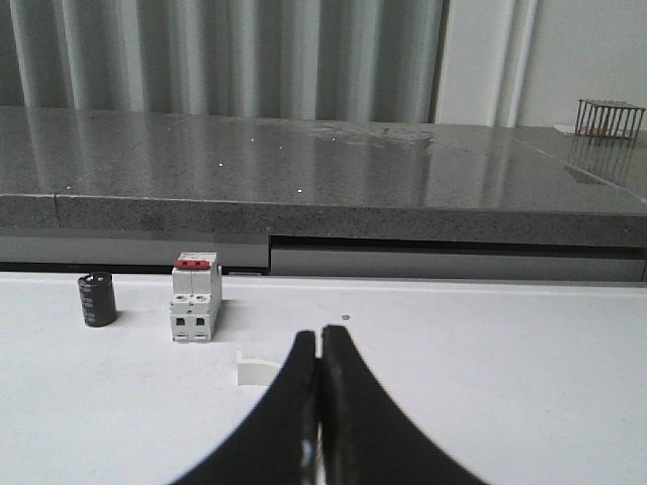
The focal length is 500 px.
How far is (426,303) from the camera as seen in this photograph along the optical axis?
559mm

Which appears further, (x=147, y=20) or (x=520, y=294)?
(x=147, y=20)

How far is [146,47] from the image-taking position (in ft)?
3.396

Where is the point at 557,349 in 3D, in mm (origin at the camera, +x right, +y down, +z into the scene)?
(229, 114, 484)

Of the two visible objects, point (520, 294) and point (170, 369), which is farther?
point (520, 294)

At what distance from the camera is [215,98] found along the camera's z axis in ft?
3.595

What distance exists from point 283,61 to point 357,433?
107.3 centimetres

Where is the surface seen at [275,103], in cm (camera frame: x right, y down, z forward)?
(-9.9, -28.2, 110.2)

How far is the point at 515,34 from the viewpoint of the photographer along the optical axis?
1.055 metres

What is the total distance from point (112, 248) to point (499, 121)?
34.72 inches

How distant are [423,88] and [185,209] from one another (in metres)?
0.711

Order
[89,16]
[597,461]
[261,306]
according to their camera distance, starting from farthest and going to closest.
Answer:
[89,16]
[261,306]
[597,461]

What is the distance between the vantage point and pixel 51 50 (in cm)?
105.8

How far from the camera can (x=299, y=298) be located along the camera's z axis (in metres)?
0.560

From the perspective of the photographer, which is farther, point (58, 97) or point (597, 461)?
point (58, 97)

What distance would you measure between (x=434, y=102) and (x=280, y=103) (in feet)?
1.126

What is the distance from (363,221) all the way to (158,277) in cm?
25.2

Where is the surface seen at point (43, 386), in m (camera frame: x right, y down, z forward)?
(-0.224, 0.126, 0.407)

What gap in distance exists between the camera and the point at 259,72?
1064mm

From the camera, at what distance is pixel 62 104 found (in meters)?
1.100

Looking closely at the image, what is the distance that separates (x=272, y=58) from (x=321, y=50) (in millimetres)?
108

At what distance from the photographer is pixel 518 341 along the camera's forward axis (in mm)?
495

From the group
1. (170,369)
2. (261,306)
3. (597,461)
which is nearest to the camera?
(597,461)
